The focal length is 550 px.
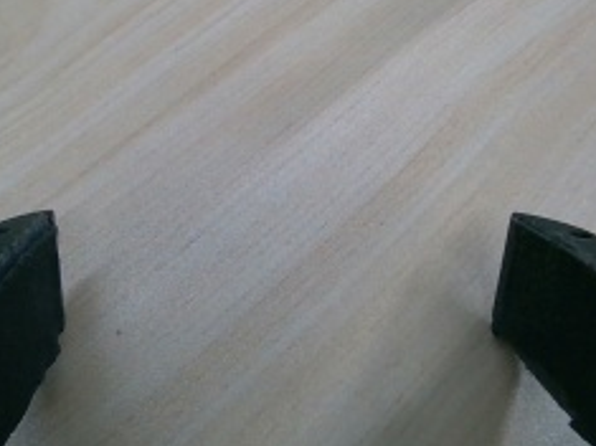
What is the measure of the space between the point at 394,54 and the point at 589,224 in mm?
74

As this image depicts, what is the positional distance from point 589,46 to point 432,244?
9.0 centimetres

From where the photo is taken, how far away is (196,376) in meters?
0.130

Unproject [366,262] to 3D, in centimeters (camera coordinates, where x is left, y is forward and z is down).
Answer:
(-1.7, 14.7, 1.0)

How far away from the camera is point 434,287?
14.6cm

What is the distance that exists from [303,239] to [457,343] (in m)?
0.045

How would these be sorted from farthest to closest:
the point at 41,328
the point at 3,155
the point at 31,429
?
the point at 3,155, the point at 31,429, the point at 41,328

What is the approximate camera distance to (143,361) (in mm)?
130

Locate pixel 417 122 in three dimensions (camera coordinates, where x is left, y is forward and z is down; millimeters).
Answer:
(-34, 166, -30)

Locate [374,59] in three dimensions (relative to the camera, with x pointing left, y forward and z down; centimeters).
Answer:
(-2.3, 17.5, -5.1)

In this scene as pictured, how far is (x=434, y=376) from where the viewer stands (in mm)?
137

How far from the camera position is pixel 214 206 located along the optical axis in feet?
0.488

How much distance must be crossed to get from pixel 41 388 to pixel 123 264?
0.116 feet

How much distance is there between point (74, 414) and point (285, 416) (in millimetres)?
49

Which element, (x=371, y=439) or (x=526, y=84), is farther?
(x=526, y=84)

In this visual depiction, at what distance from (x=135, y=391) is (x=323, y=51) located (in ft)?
0.377

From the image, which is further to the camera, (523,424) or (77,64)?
(77,64)

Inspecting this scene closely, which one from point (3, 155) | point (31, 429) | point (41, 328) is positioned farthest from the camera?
point (3, 155)

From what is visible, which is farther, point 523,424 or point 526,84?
point 526,84

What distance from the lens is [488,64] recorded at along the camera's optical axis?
178 millimetres

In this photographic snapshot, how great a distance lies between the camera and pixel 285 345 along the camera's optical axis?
5.33 inches

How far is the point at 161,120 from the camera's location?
0.159 metres

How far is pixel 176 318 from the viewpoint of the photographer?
0.444 feet
